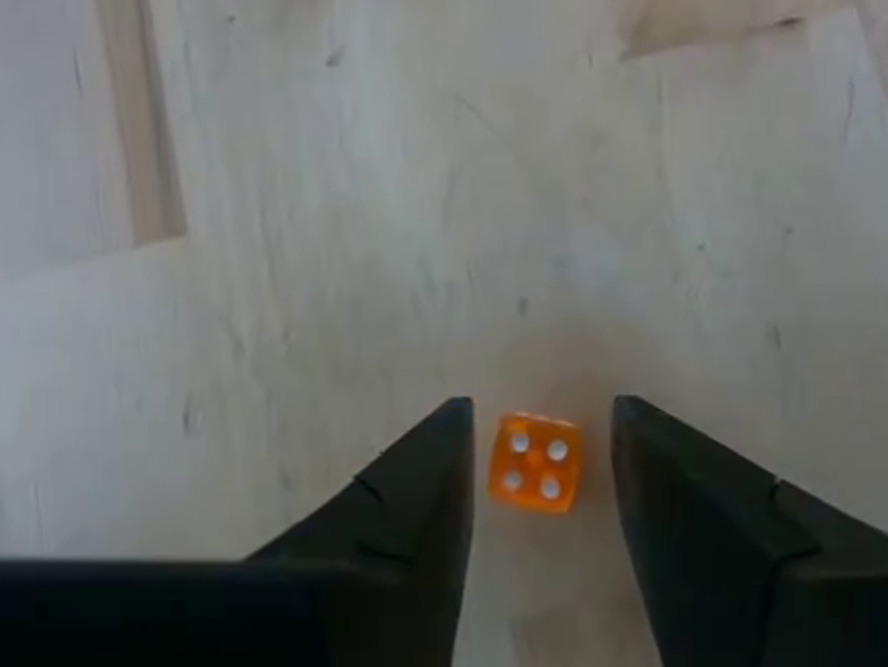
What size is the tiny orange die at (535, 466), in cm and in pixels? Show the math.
Actual size ≈ 1.6 cm
Endpoints: (529, 510), (542, 417)
Apparent size = sqrt((542 - 529)^2 + (510 - 417)^2) = 94 px
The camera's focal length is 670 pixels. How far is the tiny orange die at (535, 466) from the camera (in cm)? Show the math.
Depth = focal length * actual size / apparent size = 670 * 1.6 / 94 = 11.4 cm
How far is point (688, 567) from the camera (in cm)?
7.5
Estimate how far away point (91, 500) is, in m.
0.120
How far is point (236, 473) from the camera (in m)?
0.119
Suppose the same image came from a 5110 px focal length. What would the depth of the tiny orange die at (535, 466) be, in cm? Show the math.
Depth = focal length * actual size / apparent size = 5110 * 1.6 / 94 = 87.0 cm
